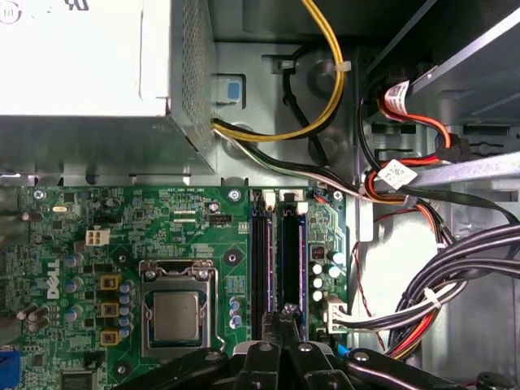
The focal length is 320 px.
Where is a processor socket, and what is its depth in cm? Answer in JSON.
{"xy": [176, 314], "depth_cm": 21.5}
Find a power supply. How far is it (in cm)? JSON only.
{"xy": [81, 56], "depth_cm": 8.2}
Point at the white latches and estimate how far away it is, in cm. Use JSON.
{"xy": [302, 208], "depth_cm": 20.7}
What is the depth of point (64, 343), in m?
0.216
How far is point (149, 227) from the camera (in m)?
0.221
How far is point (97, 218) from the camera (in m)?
0.219
